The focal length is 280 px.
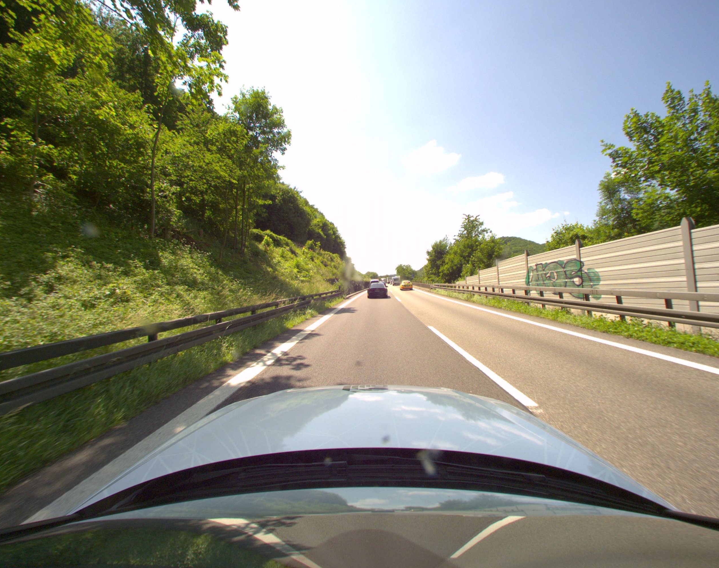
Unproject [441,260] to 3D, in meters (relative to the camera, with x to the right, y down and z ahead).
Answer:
(14.33, -4.06, 48.03)

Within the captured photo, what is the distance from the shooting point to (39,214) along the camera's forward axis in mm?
11633

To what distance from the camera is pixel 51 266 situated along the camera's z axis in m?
8.98

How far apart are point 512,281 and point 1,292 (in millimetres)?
21645

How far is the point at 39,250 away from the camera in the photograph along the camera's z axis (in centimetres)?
950

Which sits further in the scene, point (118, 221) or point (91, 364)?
point (118, 221)

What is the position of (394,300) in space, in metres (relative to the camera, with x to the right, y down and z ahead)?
(2.75, 1.27, 21.57)

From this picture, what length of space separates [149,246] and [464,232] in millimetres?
49666

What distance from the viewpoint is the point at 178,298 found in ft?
34.7

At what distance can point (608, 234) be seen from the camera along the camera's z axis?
13.3 meters

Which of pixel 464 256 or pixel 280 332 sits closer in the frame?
pixel 280 332

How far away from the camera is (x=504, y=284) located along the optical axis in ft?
61.7

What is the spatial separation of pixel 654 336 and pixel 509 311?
6135mm

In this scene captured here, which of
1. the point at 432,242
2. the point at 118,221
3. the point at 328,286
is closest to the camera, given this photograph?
the point at 118,221

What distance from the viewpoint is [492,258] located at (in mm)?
27430

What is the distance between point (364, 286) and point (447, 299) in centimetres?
3479

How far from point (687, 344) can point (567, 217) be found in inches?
862

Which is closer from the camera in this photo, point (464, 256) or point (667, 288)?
point (667, 288)

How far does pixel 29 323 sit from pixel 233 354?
4640 mm

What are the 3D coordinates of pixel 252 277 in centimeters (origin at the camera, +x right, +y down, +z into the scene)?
(-663, -43, 1711)

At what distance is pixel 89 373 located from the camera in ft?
10.9

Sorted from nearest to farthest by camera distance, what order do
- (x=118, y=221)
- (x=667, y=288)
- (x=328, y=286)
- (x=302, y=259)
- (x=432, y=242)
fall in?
(x=667, y=288), (x=118, y=221), (x=328, y=286), (x=302, y=259), (x=432, y=242)

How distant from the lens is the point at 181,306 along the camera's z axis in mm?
9803
